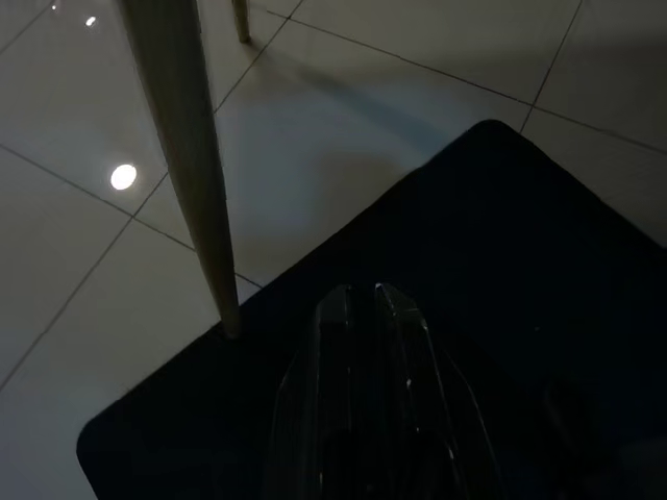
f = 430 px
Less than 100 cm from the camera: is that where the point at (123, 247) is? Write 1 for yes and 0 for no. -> 1
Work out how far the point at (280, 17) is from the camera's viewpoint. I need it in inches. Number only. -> 39.6
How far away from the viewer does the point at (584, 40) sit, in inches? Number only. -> 37.3
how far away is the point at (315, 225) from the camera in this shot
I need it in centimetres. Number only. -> 82.6
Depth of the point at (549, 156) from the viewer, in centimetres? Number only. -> 85.6
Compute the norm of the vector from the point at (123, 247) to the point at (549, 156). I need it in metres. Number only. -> 0.879
